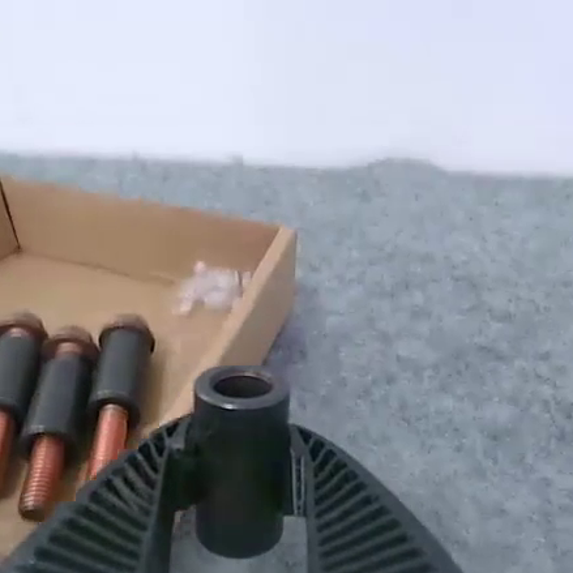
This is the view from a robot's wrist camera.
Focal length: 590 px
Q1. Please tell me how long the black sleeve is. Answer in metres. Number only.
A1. 0.037

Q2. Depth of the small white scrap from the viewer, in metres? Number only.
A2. 0.255

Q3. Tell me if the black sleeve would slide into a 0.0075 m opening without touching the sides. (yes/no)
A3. No.

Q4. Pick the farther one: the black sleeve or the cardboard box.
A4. cardboard box

